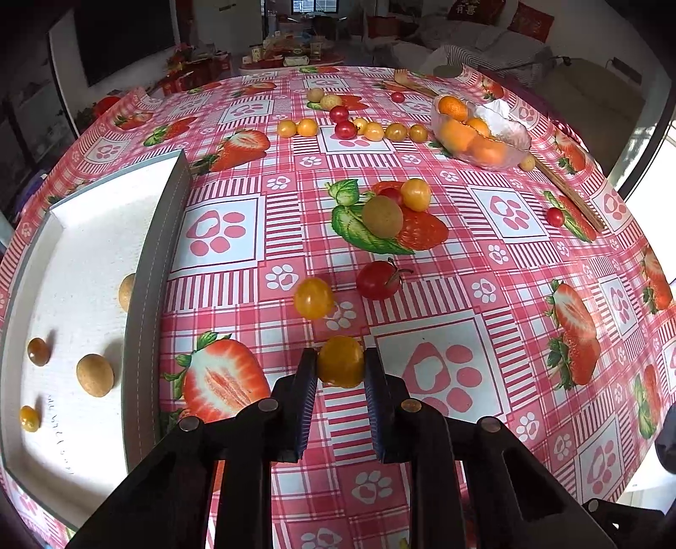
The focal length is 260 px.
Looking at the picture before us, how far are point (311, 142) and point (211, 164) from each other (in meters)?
0.104

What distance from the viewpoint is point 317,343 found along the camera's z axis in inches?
5.24

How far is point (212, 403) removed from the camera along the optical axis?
113mm

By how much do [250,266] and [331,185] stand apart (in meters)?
0.094

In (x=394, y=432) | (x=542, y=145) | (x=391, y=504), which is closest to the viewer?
(x=394, y=432)

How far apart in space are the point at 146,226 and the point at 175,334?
0.109 meters

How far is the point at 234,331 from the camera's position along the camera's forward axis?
0.134 meters

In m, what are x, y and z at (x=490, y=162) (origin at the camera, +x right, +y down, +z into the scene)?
(0.152, -0.128, 0.211)

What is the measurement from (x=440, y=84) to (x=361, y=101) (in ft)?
0.935

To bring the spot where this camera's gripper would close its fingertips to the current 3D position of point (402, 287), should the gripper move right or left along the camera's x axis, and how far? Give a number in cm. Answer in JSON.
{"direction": "right", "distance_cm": 3.7}

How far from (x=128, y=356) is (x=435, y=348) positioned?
0.523ft

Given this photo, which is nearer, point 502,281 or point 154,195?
point 502,281

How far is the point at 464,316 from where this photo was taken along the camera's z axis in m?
0.144

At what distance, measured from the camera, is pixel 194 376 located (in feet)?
0.390

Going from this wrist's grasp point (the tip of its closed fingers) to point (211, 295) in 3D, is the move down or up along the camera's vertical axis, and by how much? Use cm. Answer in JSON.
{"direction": "up", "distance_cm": 3.1}

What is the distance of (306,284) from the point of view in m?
0.131

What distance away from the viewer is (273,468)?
0.326 ft

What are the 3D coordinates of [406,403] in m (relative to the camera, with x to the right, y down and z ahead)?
(0.022, 0.038, 0.078)

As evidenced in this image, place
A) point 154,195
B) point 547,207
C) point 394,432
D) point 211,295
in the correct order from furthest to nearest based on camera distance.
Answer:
point 547,207 → point 154,195 → point 211,295 → point 394,432

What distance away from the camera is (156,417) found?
0.102 meters

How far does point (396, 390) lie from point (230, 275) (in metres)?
0.118

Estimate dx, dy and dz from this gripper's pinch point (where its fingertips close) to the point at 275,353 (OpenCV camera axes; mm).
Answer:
(-33, -1, -1)

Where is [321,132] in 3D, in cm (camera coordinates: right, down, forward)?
(-2.1, -16.9, 24.7)

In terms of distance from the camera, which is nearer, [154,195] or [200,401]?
[200,401]

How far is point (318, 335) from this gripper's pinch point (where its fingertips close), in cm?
1.6

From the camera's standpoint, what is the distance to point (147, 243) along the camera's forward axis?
12.1cm
